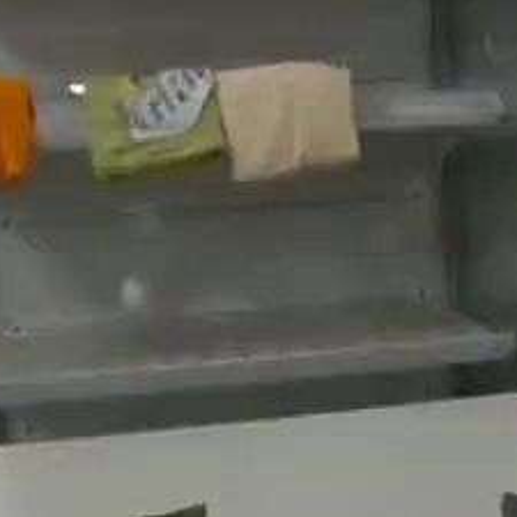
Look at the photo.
Tell me the width of the cloth located at column 288, row 99 in the real world.
A. 25 inches
B. 14 inches
C. 7 inches
C
